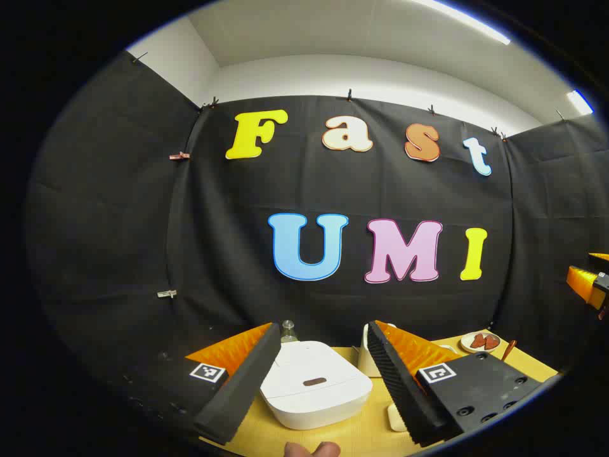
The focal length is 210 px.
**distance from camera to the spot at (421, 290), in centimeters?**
It's about 76.9 cm away.

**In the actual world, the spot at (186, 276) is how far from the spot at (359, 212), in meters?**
Roughly 0.874 m.

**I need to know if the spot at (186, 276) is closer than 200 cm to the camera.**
yes

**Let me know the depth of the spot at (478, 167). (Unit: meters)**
Looks like 0.773 m.

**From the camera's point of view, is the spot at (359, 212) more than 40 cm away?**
yes

